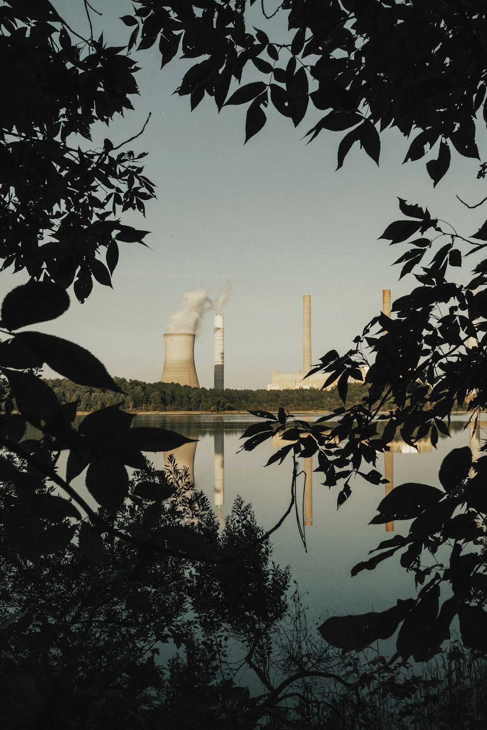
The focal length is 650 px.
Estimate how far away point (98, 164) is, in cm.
56.1
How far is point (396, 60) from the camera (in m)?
0.530
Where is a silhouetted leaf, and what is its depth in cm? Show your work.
Pixel: (69, 360)
Endpoints: (20, 332), (122, 391)
Size in the image = sqrt((122 - 20)**2 + (391 - 332)**2) = 118 px
Real size ~ 9.0 cm
Distance = focal length * real size / size in the image = 650 * 9.0 / 118 = 49.6 cm
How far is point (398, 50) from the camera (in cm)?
53.1
